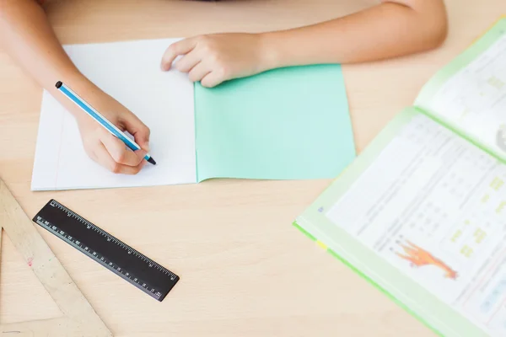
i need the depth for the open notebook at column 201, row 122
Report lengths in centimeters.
83.9 centimetres

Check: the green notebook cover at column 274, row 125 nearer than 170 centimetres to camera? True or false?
true

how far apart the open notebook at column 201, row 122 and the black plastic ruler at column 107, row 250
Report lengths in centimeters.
18.0 centimetres

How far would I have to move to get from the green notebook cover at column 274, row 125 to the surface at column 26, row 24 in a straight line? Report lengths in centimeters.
31.4 centimetres

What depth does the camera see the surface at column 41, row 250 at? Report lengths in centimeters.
76.0 centimetres

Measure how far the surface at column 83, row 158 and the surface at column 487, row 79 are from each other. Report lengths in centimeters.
45.9 centimetres

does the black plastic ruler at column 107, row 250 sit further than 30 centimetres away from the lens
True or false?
true

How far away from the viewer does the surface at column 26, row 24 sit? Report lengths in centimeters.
87.6 centimetres

